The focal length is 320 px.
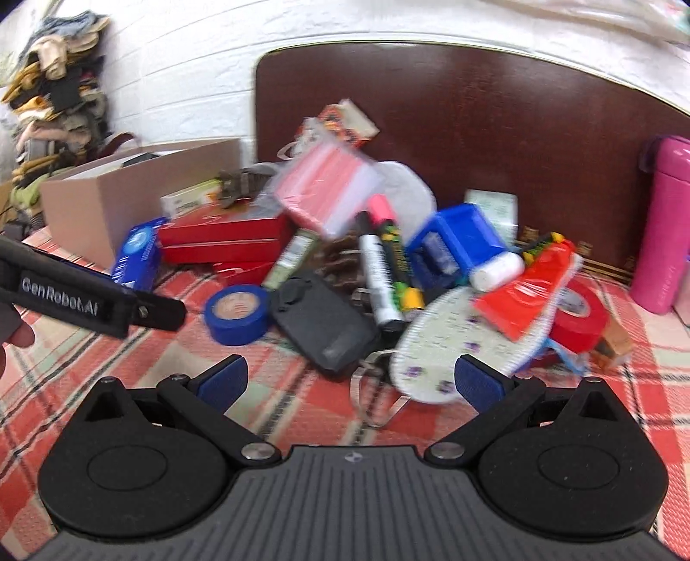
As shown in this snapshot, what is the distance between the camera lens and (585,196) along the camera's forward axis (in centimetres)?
29.7

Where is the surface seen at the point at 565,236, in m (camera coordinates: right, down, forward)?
(0.256, -0.053, 0.329)

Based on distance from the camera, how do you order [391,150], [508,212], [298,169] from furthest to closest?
[391,150] > [298,169] > [508,212]

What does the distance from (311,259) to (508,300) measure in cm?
16.1

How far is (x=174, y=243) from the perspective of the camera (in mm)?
289

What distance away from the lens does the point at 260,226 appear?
0.891ft

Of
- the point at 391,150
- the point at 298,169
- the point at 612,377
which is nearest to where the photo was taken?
the point at 612,377

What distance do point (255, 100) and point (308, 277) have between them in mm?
331

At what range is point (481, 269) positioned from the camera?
0.205 m

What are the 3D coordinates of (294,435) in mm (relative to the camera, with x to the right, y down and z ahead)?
(-34, 88, 165)

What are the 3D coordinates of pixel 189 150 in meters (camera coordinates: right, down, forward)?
(-0.221, -0.173, 0.369)

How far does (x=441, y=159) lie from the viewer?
1.157 ft

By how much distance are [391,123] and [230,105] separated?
0.273 metres

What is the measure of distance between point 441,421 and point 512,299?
0.087 m

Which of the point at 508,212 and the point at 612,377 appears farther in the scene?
the point at 508,212

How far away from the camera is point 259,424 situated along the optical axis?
0.559 feet

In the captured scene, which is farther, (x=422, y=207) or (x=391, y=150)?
(x=391, y=150)

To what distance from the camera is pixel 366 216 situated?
0.937 ft

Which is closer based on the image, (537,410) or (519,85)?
(537,410)

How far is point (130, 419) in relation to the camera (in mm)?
57

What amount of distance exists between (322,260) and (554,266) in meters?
0.183

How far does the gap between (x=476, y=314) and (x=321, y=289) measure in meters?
0.106

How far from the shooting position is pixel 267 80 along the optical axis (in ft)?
1.257
